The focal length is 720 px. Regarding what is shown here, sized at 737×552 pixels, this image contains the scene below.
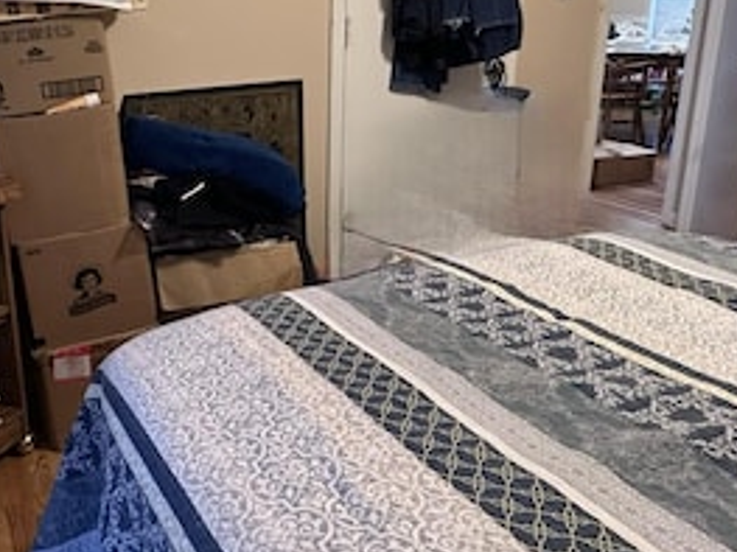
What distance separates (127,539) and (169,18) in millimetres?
1730

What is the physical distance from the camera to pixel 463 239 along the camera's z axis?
118 inches

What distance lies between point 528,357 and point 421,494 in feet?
1.21

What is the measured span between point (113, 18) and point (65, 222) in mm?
572

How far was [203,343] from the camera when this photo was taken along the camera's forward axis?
1039 mm

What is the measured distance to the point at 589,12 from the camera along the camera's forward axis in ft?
10.3

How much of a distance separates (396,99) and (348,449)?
2.13m

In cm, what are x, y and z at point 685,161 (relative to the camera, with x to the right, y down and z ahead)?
(146, -58, 375)

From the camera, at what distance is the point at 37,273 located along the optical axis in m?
1.73

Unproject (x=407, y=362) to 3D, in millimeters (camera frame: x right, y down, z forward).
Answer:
(42, 113, 1019)

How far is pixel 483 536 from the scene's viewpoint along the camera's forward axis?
2.33 feet

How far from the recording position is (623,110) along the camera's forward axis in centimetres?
575

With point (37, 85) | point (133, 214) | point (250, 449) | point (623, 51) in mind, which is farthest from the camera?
point (623, 51)

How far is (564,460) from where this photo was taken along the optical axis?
84cm

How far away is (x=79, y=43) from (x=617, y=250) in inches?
52.0

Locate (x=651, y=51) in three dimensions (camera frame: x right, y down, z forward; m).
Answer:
(2.20, -1.85, 6.18)

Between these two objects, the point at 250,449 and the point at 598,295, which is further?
the point at 598,295

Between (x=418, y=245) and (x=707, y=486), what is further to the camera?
(x=418, y=245)

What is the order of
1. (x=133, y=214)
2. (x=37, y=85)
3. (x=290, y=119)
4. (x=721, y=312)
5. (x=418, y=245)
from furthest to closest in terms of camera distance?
(x=418, y=245), (x=290, y=119), (x=133, y=214), (x=37, y=85), (x=721, y=312)

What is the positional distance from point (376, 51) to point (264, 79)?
486 millimetres

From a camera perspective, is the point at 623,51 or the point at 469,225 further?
the point at 623,51

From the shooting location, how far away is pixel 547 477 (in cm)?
81

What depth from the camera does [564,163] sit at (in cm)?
331
